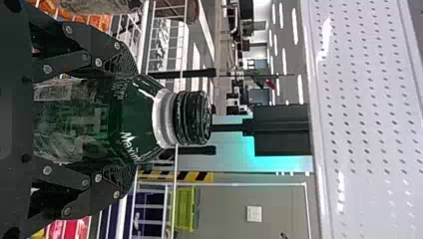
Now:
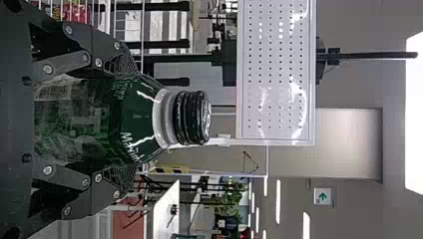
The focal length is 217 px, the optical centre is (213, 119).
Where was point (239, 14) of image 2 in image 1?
[309, 102]
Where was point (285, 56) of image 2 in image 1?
[393, 164]
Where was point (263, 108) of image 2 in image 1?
out of view
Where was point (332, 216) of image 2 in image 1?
out of view
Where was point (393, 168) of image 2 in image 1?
out of view
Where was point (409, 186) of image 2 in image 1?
out of view
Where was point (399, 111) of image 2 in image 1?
out of view
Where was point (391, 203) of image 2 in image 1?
out of view
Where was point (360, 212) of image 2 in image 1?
out of view
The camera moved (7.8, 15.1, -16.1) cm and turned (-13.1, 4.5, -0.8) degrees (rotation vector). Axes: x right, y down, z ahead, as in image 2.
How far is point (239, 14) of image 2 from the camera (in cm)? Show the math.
In image 1: (309, 102)
Lens distortion: small
Without the rotation = (309, 102) rotated by (13.1, -4.5, 0.8) degrees = (293, 53)
Disparity in x = 293 - 239 = 54 px
Pixels from centre = 293 - 213 = 80 px
Depth = (focal length * move right - pixels from centre * move ahead) / disparity = (217 * 7.8 - 80 * (-16.1)) / 54 = (1692.6 - (-1288)) / 54 = 2980.6 / 54 = 55.2 cm
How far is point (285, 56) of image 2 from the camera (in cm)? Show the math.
In image 1: (393, 164)
Lens distortion: small
Without the rotation = (393, 164) rotated by (13.1, -4.5, 0.8) degrees = (362, 115)
Disparity in x = 362 - 285 = 77 px
Pixels from centre = 362 - 213 = 149 px
Depth = (focal length * move right - pixels from centre * move ahead) / disparity = (217 * 7.8 - 149 * (-16.1)) / 77 = (1692.6 - (-2398.9)) / 77 = 4091.5 / 77 = 53.1 cm
